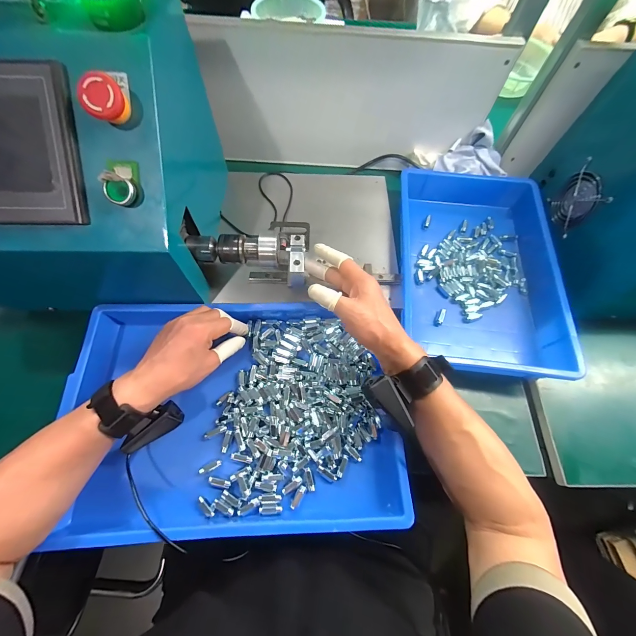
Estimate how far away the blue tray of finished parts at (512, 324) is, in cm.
50.1
